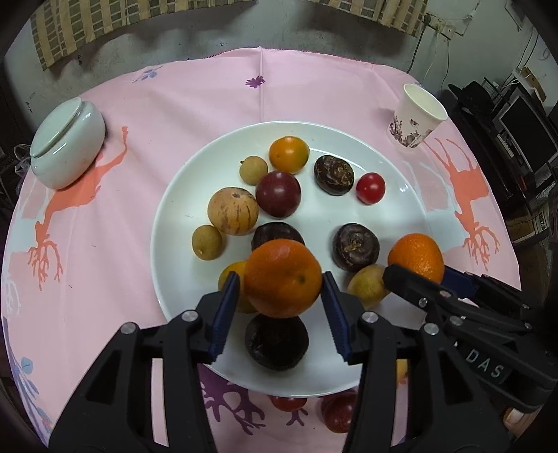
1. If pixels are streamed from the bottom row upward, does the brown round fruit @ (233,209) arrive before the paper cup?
yes
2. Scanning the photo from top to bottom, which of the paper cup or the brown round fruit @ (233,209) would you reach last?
the brown round fruit
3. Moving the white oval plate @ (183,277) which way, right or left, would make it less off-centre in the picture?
right
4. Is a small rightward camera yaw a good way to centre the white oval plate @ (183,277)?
no
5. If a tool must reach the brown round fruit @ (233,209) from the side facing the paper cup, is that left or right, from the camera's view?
right
